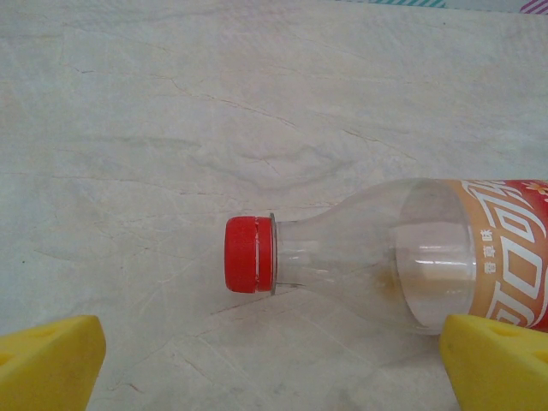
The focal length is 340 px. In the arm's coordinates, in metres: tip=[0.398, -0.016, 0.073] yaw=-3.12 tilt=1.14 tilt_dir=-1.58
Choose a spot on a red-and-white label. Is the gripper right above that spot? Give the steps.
Red-and-white label: at (507, 210)
Going straight down, the gripper lands at: (261, 379)
Offset right in the picture ~ 0.080 m
Offset up in the picture ~ 0.038 m
Picture right, in the arm's axes = (cos(yaw), sin(yaw)) = (cos(-3.12), sin(-3.12)) = (-1.000, -0.022)
Picture up, in the arm's axes = (-sin(yaw), cos(yaw)) = (0.022, -1.000)
Move = offset right * picture right + offset up * picture up = 0.080 * (-1.000, -0.022) + 0.038 * (0.022, -1.000) = (-0.079, -0.040) m
New position = tip + move = (0.398, -0.016) + (-0.079, -0.040) = (0.319, -0.056) m
Length of the move = sqrt((-0.079)**2 + (-0.040)**2) = 0.089 m
Lined up (within 0.02 m)? 0.089 >= 0.02, so no
